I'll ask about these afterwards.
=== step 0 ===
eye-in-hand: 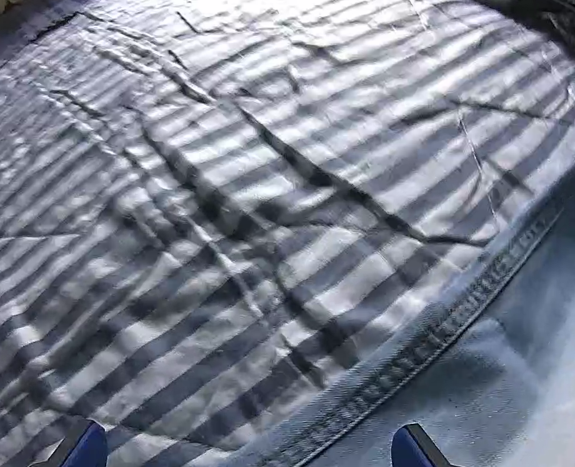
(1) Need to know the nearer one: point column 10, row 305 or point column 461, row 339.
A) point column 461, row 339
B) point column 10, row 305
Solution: A
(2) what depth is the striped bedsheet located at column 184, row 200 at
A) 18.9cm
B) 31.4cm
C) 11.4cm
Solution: A
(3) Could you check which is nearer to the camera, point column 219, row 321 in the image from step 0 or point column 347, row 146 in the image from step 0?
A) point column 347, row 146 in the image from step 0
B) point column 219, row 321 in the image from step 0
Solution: B
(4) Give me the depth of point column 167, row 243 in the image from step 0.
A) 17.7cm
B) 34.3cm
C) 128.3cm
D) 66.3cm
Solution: A
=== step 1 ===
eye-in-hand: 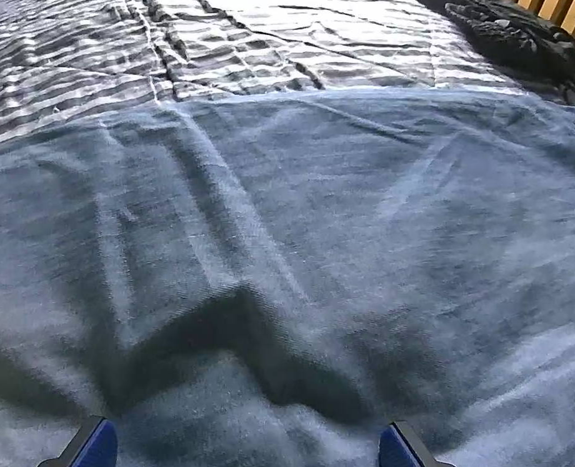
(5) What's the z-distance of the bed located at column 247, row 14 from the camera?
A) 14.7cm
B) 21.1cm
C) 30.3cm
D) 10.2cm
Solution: C
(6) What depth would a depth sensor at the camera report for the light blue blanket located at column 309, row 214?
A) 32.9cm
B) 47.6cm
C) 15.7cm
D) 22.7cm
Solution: C
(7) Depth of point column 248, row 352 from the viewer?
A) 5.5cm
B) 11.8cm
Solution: B
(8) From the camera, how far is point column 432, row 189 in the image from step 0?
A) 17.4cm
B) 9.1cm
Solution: A
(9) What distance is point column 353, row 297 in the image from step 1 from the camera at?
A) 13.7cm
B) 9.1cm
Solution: A
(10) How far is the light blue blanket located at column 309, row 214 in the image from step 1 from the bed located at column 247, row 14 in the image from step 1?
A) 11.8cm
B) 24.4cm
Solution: B
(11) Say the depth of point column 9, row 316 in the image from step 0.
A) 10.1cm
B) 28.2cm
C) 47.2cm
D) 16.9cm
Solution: D
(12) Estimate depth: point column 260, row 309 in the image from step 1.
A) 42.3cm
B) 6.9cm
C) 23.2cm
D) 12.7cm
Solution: D
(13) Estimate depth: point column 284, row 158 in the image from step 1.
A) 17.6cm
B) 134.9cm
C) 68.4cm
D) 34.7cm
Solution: A
